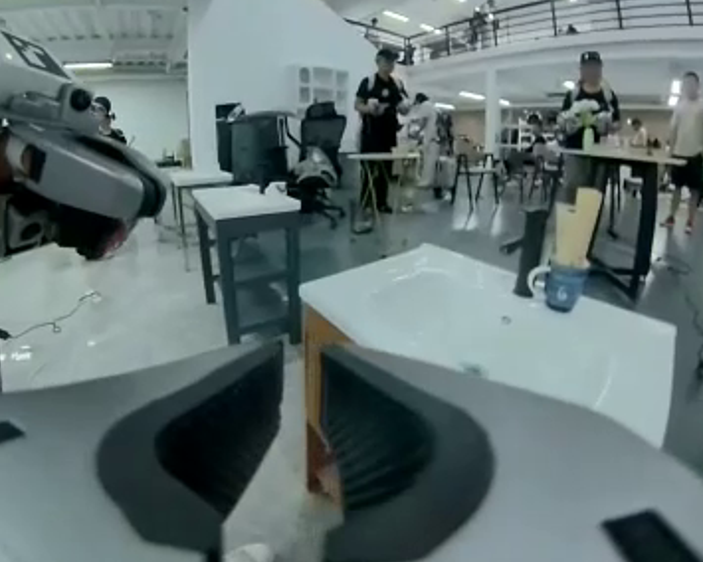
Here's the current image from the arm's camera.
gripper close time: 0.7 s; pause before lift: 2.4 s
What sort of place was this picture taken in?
A large, open indoor workspace
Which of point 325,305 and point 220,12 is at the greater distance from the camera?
I think point 220,12.
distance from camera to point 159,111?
Somewhere near 402 centimeters.
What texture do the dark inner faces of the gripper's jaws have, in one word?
Ridged
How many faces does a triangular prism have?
Five faces
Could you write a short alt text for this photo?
A robot gripper faces a white sink with a blue mug on it while people stand in the background.
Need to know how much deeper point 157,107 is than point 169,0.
205 centimeters, approximately.
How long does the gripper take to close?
0.7 s
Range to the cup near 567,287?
Roughly 50 centimeters.
